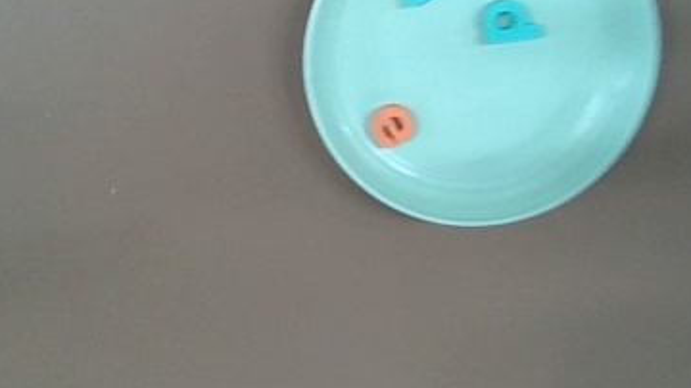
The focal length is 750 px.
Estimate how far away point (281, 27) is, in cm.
44.4
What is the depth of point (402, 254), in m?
0.485
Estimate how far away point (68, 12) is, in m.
0.449
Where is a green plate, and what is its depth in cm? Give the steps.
Location: (578, 139)
Edge pixels: (304, 52), (661, 52)
Apparent span = 661 - 304 = 357 px
Actual span ≈ 19.8 cm
Depth = focal length * actual span / apparent span = 750 * 19.8 / 357 = 41.6 cm
